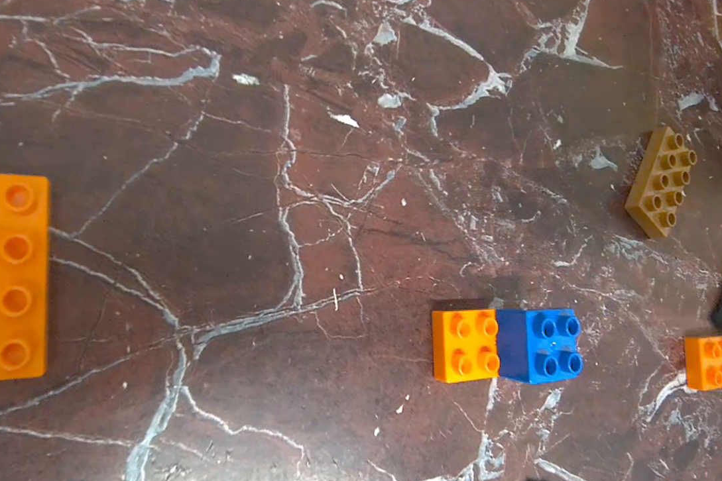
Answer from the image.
If the picture stays fixed, which way must the frame move to put the orange oblong brick near (721, 364) in the centre, right or left?
=> right
Nudging the orange oblong brick near (721, 364) so it sits nearer the image's vertical centre line means moving it which way, right or left?
=> left
